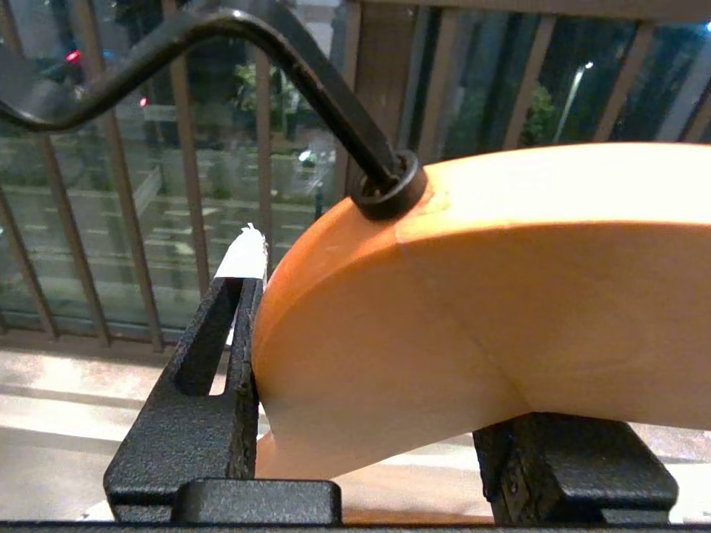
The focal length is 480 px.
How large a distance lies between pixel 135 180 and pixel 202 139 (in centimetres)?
16.1

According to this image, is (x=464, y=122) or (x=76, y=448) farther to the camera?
(x=76, y=448)

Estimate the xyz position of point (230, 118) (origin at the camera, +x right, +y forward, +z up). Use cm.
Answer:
(-20.5, 76.9, 24.3)

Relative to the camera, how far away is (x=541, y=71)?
0.700 m

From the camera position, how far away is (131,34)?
676 millimetres

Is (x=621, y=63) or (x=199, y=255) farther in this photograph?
(x=199, y=255)

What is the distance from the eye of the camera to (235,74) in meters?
0.723

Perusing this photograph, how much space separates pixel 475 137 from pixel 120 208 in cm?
65.7

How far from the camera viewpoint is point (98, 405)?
1063mm

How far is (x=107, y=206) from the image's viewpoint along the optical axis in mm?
882

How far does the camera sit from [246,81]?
2.394ft

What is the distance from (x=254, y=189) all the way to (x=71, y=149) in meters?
0.330

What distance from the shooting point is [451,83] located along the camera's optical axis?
2.334ft

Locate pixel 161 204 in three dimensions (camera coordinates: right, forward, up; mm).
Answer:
(-368, 878, 118)

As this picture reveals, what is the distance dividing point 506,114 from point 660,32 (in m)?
0.209

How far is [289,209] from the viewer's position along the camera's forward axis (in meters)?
0.885

